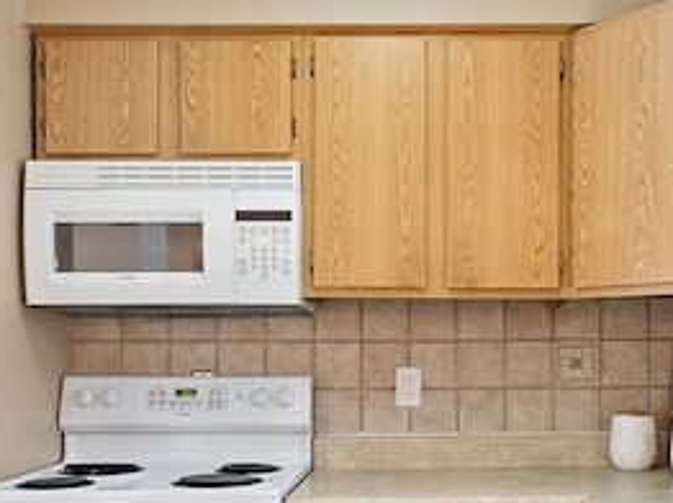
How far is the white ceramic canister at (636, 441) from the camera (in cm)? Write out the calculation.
Edges: (633, 412), (633, 471)
True size ≈ 17.9 cm
Size in the image = 471 − 412 = 59 px
Focal length ≈ 960 px
Distance from the camera = focal length × true size / size in the image = 960 × 17.9 / 59 = 291.3 cm
